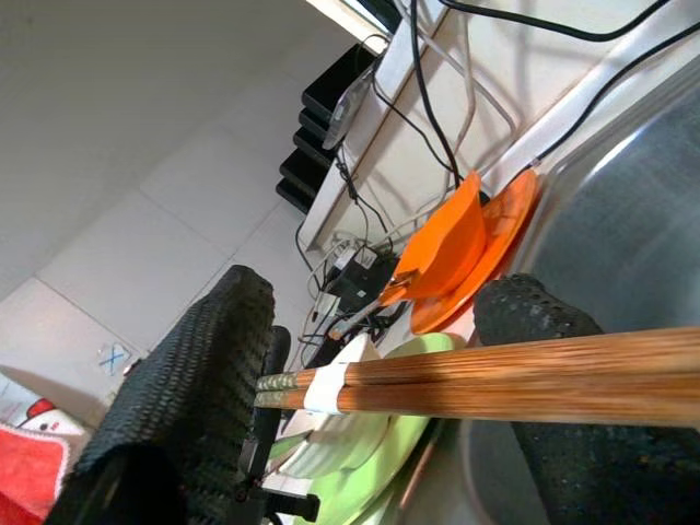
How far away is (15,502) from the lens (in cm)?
74.2

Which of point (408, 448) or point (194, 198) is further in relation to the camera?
point (194, 198)

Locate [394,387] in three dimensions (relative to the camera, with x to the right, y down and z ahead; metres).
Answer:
(0.010, 0.030, 0.102)

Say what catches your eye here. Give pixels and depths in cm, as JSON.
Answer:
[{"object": "chopsticks", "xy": [492, 376], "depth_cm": 7.9}]

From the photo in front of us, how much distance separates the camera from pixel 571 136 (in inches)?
19.29

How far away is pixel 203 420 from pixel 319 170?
0.886m

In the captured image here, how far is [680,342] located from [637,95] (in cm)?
42.9

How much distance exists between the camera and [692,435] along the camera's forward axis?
6.4cm

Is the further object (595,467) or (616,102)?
(616,102)

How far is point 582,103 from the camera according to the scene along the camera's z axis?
0.473 metres

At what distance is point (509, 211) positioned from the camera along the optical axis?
50.3cm

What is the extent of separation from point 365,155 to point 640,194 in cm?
44.0

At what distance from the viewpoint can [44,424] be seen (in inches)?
30.78

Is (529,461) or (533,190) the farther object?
(533,190)

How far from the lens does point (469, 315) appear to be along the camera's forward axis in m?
0.424

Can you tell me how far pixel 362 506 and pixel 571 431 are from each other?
11.83 inches

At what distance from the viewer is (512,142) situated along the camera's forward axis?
1.874 feet

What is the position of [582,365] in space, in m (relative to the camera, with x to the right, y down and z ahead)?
(0.037, 0.018, 0.070)
